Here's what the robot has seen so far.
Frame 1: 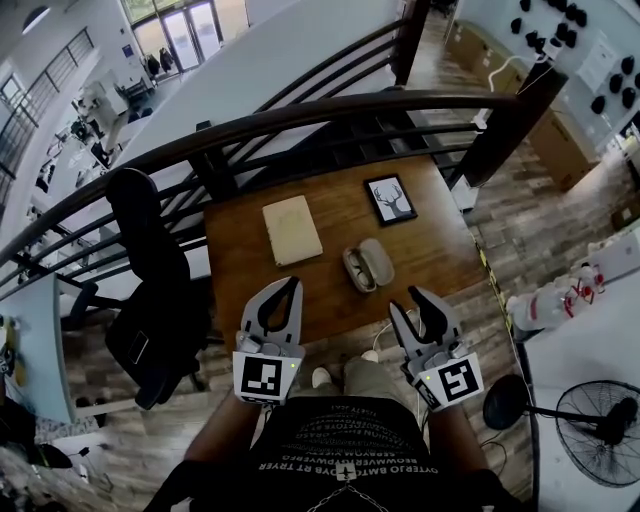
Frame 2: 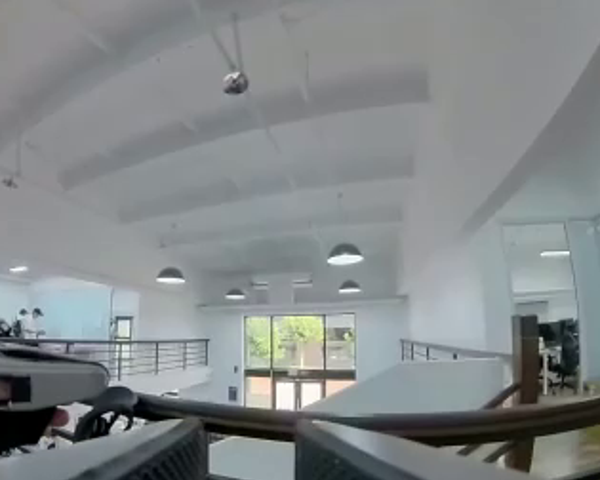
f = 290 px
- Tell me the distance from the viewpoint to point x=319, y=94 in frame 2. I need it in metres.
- 3.12 m
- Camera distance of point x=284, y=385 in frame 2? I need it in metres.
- 5.79 m
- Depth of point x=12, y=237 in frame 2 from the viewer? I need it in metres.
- 3.83 m
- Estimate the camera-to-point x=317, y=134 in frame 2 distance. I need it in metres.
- 3.67 m
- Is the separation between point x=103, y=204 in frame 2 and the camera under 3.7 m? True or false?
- false
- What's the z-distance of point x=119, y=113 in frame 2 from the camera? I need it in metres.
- 2.87 m
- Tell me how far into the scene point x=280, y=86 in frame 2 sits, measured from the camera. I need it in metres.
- 2.96 m
